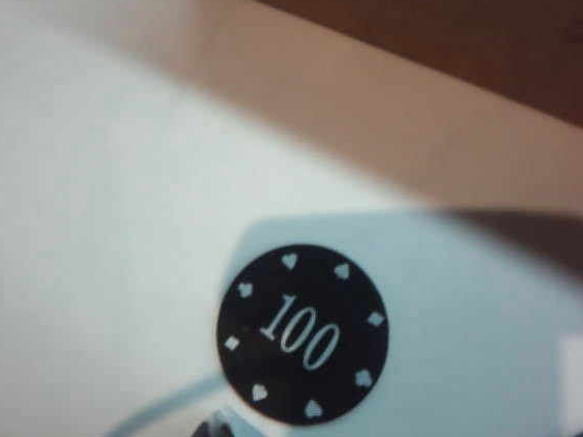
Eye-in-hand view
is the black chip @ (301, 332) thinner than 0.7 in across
nope
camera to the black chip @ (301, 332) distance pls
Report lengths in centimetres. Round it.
10 cm
